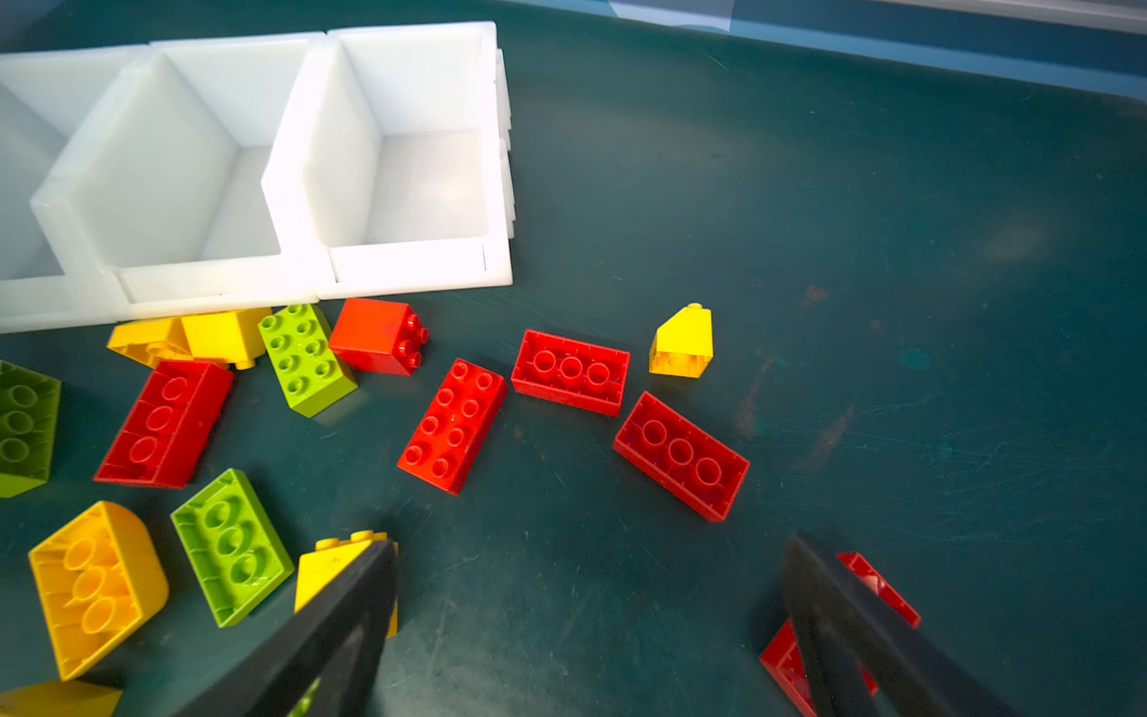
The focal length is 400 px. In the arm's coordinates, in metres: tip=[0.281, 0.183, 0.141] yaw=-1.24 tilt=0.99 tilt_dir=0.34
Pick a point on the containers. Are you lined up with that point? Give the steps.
Containers: at (410, 267)
Spot straight below the gripper: (575, 570)
Error right in the picture ≈ -0.100 m
Error up in the picture ≈ 0.155 m
Picture right, in the arm's axes = (cos(yaw), sin(yaw)) = (cos(-1.24), sin(-1.24)) = (0.325, -0.946)
Picture up, in the arm's axes = (-sin(yaw), cos(yaw)) = (0.946, 0.325)
Move = error right × picture right + error up × picture up = -0.100 × (0.325, -0.946) + 0.155 × (0.946, 0.325) = (0.114, 0.145) m
New position = tip + move = (0.281, 0.183) + (0.114, 0.145) = (0.395, 0.328) m
Distance to move = √(0.114² + 0.145²) = 0.184 m
Lined up (within 0.02 m)? 0.184 ≥ 0.02, so no
